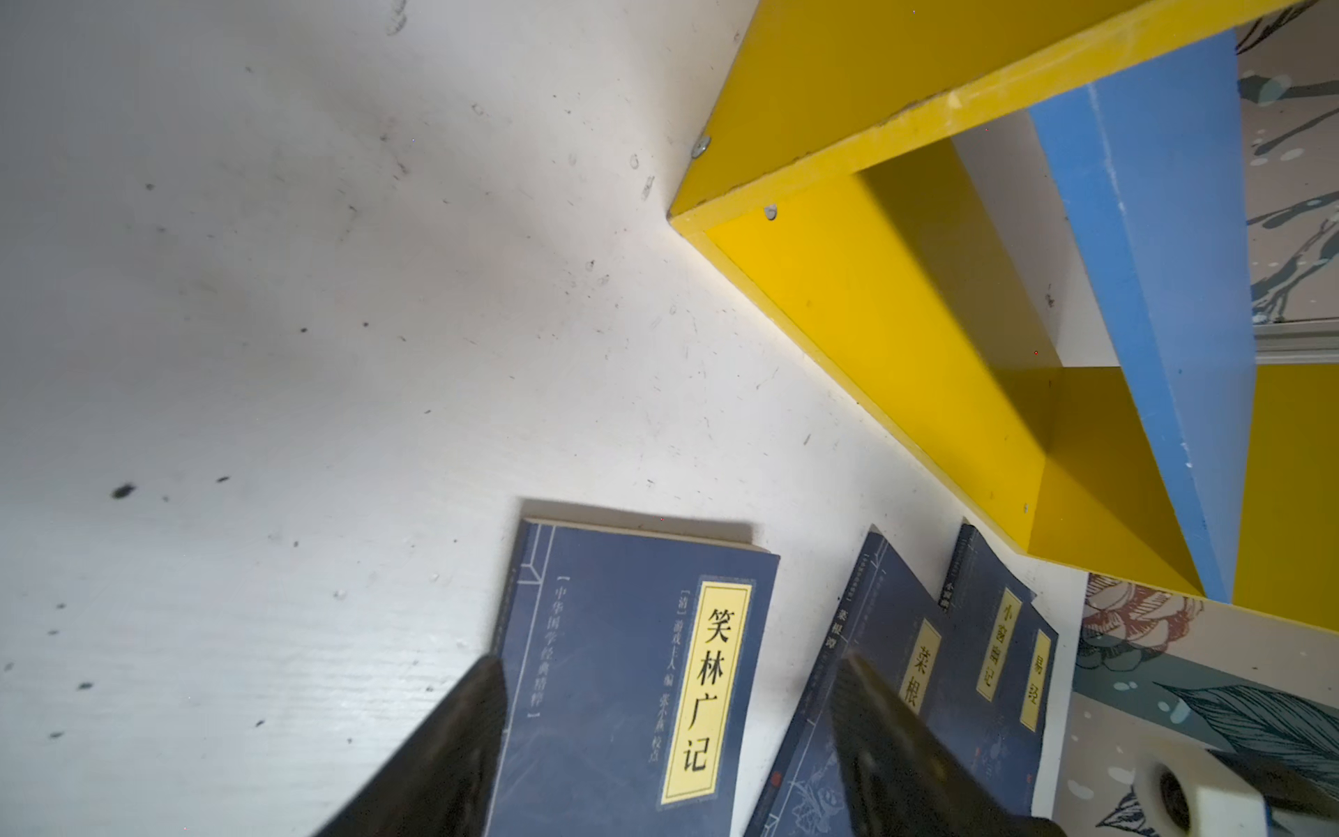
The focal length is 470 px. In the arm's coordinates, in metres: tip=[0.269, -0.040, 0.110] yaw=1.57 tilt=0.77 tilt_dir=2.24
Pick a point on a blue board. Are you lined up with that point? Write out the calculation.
Blue board: at (1141, 134)
Spot straight below the gripper: (497, 553)
Gap right in the picture ≈ 0.118 m
Gap up in the picture ≈ 0.117 m
Picture right, in the arm's axes = (cos(yaw), sin(yaw)) = (cos(1.57), sin(1.57)) = (0.001, 1.000)
Picture up, in the arm's axes = (-sin(yaw), cos(yaw)) = (-1.000, 0.001)
Move = gap right · picture right + gap up · picture up = 0.118 · (0.001, 1.000) + 0.117 · (-1.000, 0.001) = (-0.117, 0.118) m
New position = tip + move = (0.269, -0.040) + (-0.117, 0.118) = (0.152, 0.078) m
Distance to move = √((-0.117)² + 0.118²) = 0.166 m
Lined up (within 0.02 m)? 0.166 ≥ 0.02, so no
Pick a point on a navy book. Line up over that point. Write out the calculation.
Navy book: at (634, 614)
Spot straight below the gripper: (497, 553)
Gap right in the picture ≈ 0.052 m
Gap up in the picture ≈ -0.031 m
Picture right, in the arm's axes = (cos(yaw), sin(yaw)) = (cos(1.57), sin(1.57)) = (0.001, 1.000)
Picture up, in the arm's axes = (-sin(yaw), cos(yaw)) = (-1.000, 0.001)
Move = gap right · picture right + gap up · picture up = 0.052 · (0.001, 1.000) + (-0.031) · (-1.000, 0.001) = (0.031, 0.052) m
New position = tip + move = (0.269, -0.040) + (0.031, 0.052) = (0.300, 0.012) m
Distance to move = √(0.031² + 0.052²) = 0.061 m
Lined up already (within 0.02 m)? 0.061 ≥ 0.02, so no
